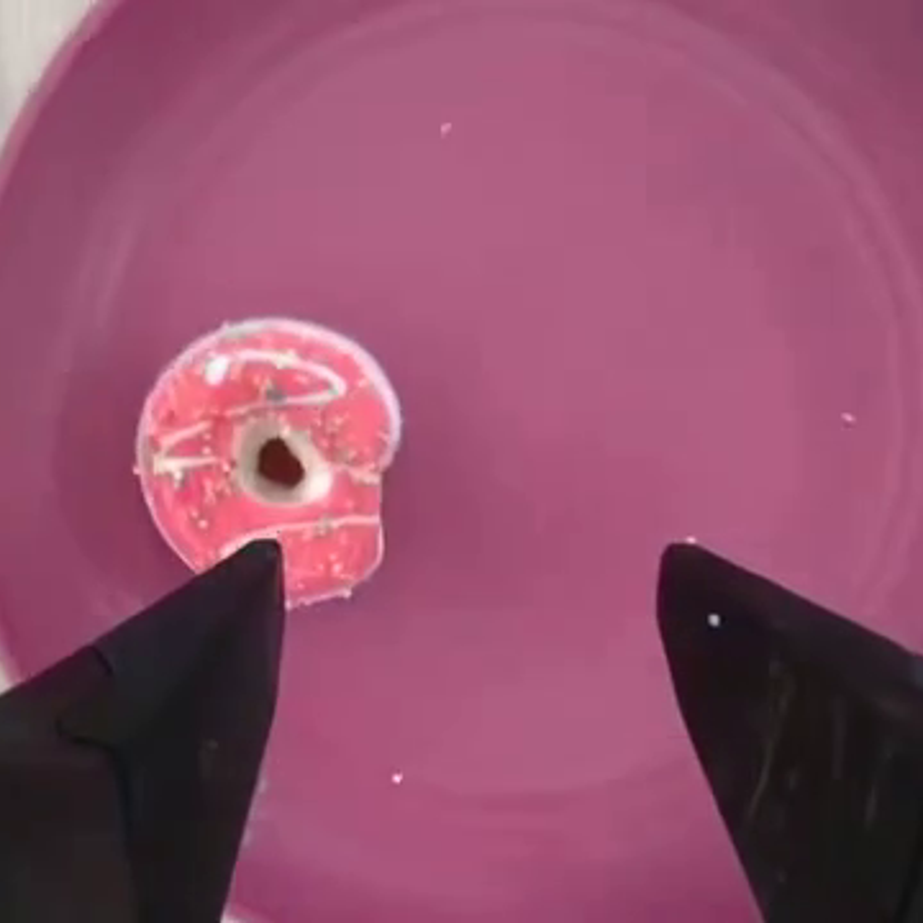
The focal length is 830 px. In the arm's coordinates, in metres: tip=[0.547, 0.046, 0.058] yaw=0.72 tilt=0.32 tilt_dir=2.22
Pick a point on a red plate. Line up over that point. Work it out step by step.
Red plate: at (811, 306)
Where the gripper would land: (440, 543)
Error right in the image ≈ 0.075 m
Error up in the image ≈ 0.047 m
Image right, in the arm's axes = (cos(yaw), sin(yaw)) = (cos(0.72), sin(0.72)) = (0.752, 0.659)
Image up, in the arm's axes = (-sin(yaw), cos(yaw)) = (-0.659, 0.752)
Move = error right × image right + error up × image up = 0.075 × (0.752, 0.659) + 0.047 × (-0.659, 0.752) = (0.025, 0.085) m
Target = tip + move = (0.547, 0.046) + (0.025, 0.085) = (0.572, 0.131) m
Distance to move = √(0.025² + 0.085²) = 0.089 m
Lined up to begin with (within 0.02 m)? 0.089 ≥ 0.02, so no
